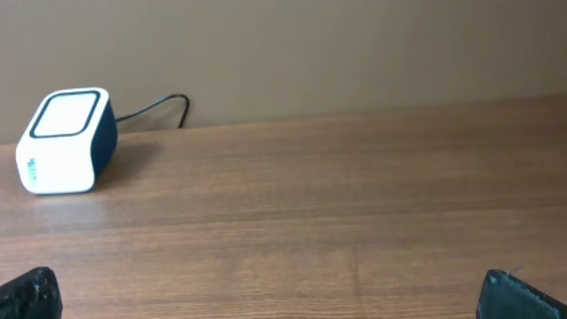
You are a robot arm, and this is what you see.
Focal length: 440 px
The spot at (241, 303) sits 33.9 cm from the camera.
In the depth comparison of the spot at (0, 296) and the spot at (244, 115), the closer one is the spot at (0, 296).
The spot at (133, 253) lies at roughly 39.8 cm from the camera.
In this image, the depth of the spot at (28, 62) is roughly 58.8 cm.
